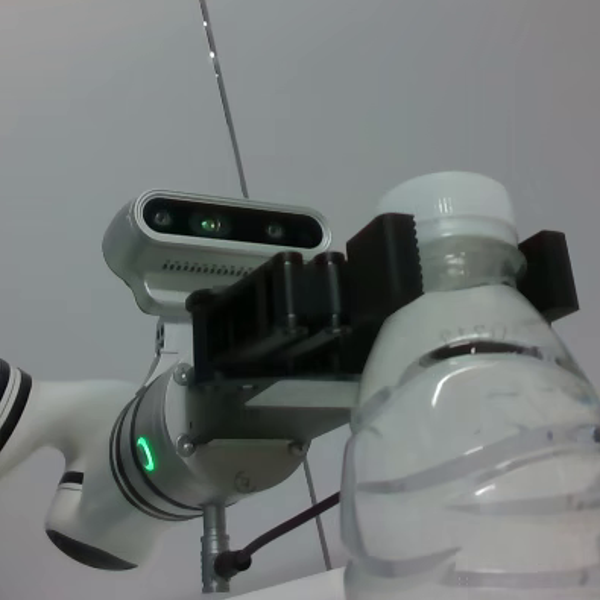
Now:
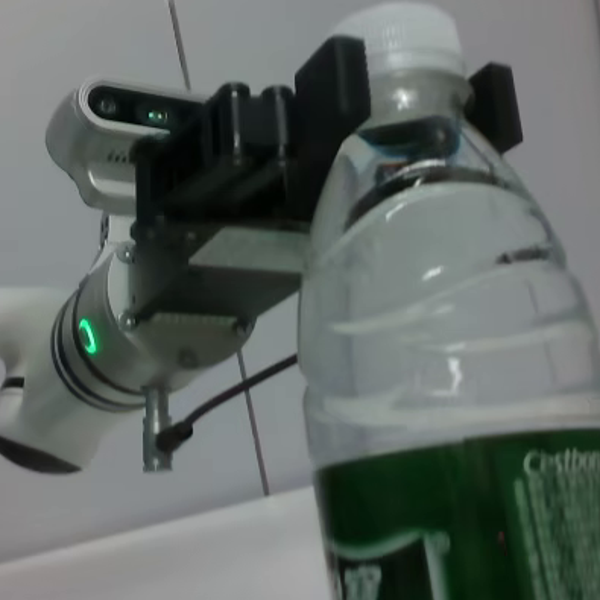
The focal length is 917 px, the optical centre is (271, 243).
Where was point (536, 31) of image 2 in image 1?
[583, 92]
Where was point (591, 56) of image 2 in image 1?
out of view
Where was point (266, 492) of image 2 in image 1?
[328, 567]
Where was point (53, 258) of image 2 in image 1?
[110, 335]
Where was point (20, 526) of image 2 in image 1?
out of view
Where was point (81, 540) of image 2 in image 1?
out of view
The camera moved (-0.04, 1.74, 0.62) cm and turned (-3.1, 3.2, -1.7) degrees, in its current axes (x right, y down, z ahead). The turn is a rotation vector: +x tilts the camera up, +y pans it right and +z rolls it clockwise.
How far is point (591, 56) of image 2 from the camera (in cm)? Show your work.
Same point in image 1: out of view, so can't triangulate
Estimated depth: about 81.0 cm
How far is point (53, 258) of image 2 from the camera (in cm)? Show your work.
Same point in image 1: (110, 335)
Lens distortion: small
With the camera's turn undone = (110, 335) rotated by (3.1, -3.2, 1.7) degrees = (55, 280)
Parallax in y = 280 - 258 = 22 px
Pixels from centre = 280 - 243 = 37 px
Depth = (focal length * move down - pixels from centre * move ahead) / parallax = (917 * 1.74 - 37 * 0.62) / 22 = (1595.58 - 22.94) / 22 = 1572.64 / 22 = 71.5 cm
